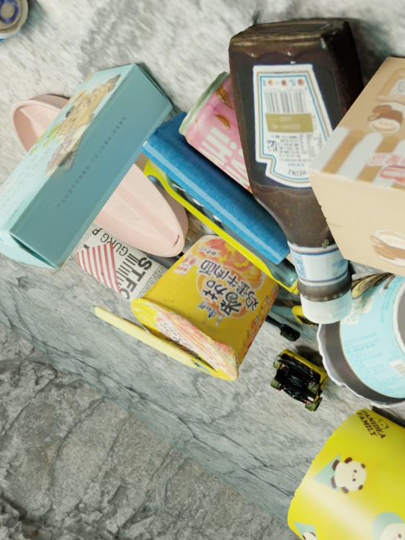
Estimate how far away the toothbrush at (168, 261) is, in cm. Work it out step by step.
Opposite edges: (151, 254), (296, 340)
True span across the line of sight: about 20.3 cm
Apparent span = sqrt((296 - 151)^2 + (340 - 254)^2) = 169 px
Focal length: about 690 px
Depth = focal length * true span / apparent span = 690 * 20.3 / 169 = 82.9 cm
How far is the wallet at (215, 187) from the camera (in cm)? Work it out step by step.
Opposite edges: (157, 127), (286, 256)
True span across the line of sight: about 14.2 cm
Apparent span = sqrt((286 - 157)^2 + (256 - 127)^2) = 182 px
Depth = focal length * true span / apparent span = 690 * 14.2 / 182 = 53.8 cm
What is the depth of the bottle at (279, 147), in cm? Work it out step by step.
Opposite edges: (290, 20), (321, 324)
True span across the line of sight: about 19.3 cm
Apparent span = sqrt((321 - 290)^2 + (324 - 20)^2) = 306 px
Depth = focal length * true span / apparent span = 690 * 19.3 / 306 = 43.5 cm
